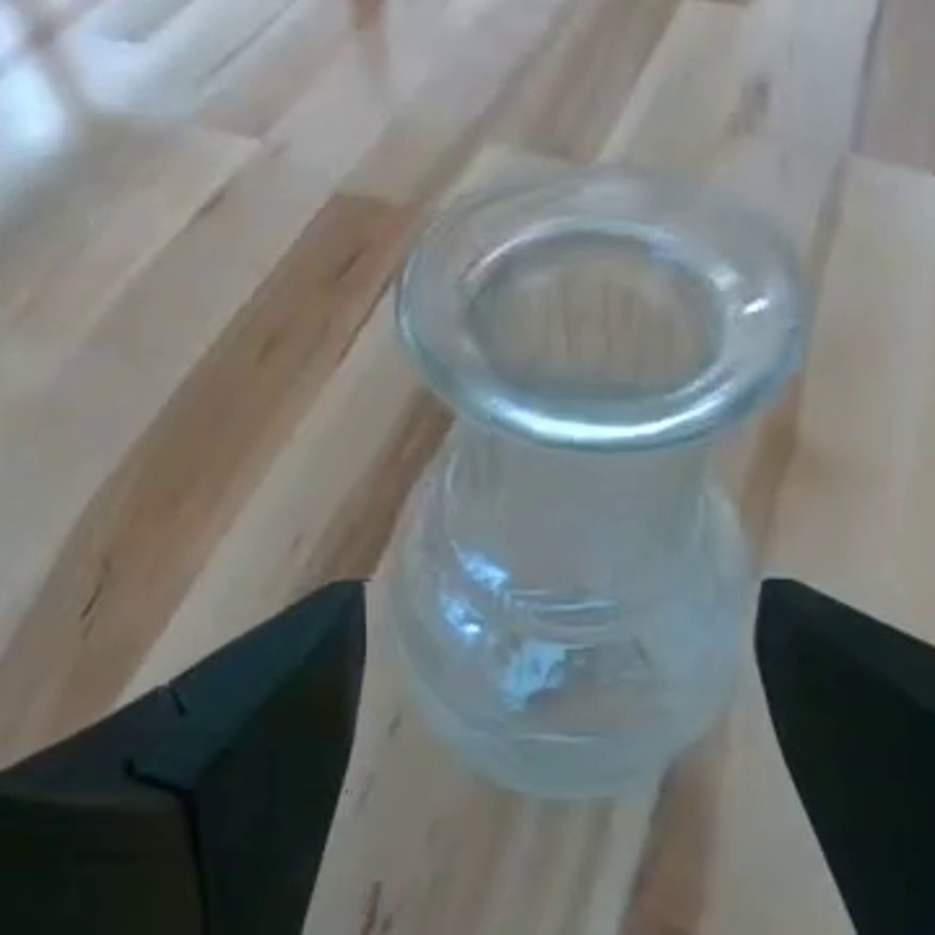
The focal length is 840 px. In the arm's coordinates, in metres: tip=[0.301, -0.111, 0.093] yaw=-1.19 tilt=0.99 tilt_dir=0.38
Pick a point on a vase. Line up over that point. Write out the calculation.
Vase: pixel (528, 606)
Where the gripper would land: (539, 830)
Error right in the picture ≈ -0.003 m
Error up in the picture ≈ 0.041 m
Picture right, in the arm's axes = (cos(yaw), sin(yaw)) = (cos(-1.19), sin(-1.19)) = (0.372, -0.928)
Picture up, in the arm's axes = (-sin(yaw), cos(yaw)) = (0.928, 0.372)
Move = error right × picture right + error up × picture up = -0.003 × (0.372, -0.928) + 0.041 × (0.928, 0.372) = (0.037, 0.018) m
New position = tip + move = (0.301, -0.111) + (0.037, 0.018) = (0.338, -0.093) m
Distance to move = √(0.037² + 0.018²) = 0.041 m
Lined up to begin with (within 0.02 m)? 0.041 ≥ 0.02, so no
